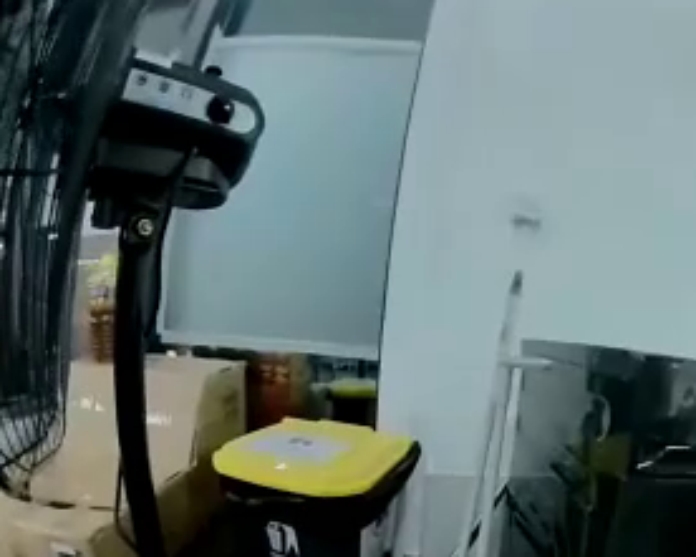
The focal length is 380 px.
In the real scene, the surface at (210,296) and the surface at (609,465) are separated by 1466 millimeters, point to point.
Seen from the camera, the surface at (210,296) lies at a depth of 1532 millimeters.
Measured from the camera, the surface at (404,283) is 1040 millimeters away.
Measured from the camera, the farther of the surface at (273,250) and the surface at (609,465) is the surface at (273,250).
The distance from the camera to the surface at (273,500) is 705 millimeters.
